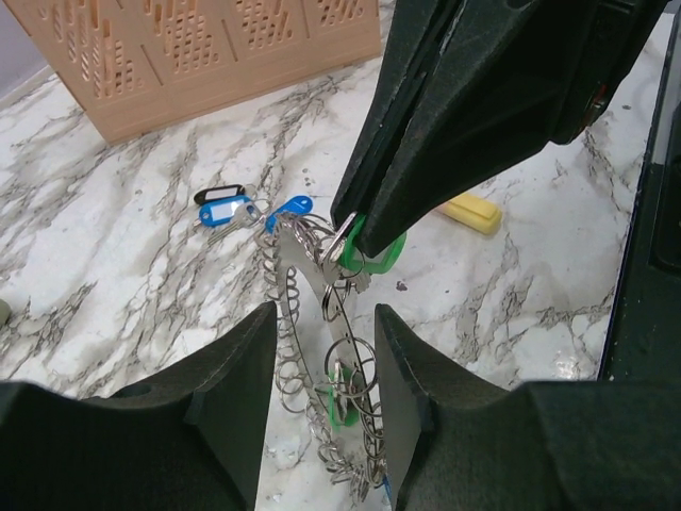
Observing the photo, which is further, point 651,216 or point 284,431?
point 651,216

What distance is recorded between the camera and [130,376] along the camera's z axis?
29.9 centimetres

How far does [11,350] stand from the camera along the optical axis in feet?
1.06

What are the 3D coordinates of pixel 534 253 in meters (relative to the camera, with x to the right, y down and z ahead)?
(0.145, -0.005, 0.316)

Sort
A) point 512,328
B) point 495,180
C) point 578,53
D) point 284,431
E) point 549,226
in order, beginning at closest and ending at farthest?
point 578,53, point 284,431, point 512,328, point 549,226, point 495,180

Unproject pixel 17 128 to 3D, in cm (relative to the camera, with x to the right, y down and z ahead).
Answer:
(-39.3, -15.9, 49.6)

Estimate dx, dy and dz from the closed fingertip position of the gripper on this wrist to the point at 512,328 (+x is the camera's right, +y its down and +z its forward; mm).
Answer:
(122, 28, 137)

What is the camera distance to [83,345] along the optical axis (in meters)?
0.32

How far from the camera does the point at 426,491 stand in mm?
67

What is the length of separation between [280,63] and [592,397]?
48.5 cm

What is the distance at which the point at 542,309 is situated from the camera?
291 mm

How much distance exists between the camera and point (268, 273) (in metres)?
0.33

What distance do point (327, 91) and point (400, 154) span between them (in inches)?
14.84

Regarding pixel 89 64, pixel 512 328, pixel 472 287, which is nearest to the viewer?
pixel 512 328

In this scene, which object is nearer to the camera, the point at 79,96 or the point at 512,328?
the point at 512,328

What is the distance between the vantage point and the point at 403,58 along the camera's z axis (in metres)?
0.12

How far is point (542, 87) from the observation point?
5.13 inches

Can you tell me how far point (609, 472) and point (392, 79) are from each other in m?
0.11

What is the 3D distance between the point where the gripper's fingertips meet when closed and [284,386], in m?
0.15

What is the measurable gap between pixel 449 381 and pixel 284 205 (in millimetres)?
304

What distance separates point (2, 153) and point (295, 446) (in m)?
0.48

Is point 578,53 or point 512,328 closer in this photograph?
point 578,53

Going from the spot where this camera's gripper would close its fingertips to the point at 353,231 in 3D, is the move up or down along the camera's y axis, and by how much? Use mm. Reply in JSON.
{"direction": "up", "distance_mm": 28}

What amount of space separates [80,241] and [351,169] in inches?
13.73

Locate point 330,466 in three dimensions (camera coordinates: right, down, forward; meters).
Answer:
(-0.008, 0.124, 0.251)

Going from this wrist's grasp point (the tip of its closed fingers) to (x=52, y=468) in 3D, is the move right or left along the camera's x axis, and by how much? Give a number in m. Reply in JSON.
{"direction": "left", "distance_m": 0.022}

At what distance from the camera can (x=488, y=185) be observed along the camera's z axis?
35.9 centimetres
